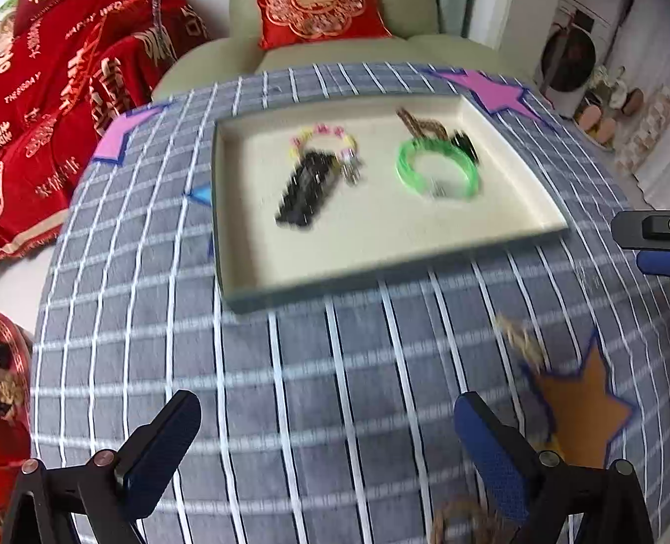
What's farther from the viewpoint: point (190, 222) or point (168, 334)? Answer in a sentence. Answer: It would be point (190, 222).
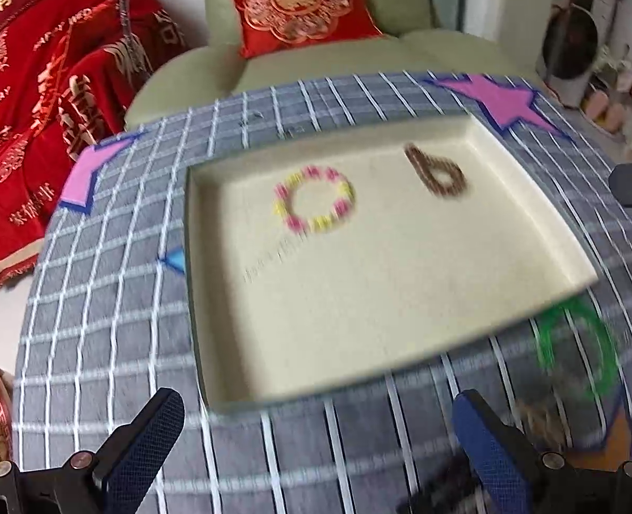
What's farther from the viewpoint: point (440, 397) or point (360, 129)? Answer in a sentence. Answer: It would be point (360, 129).
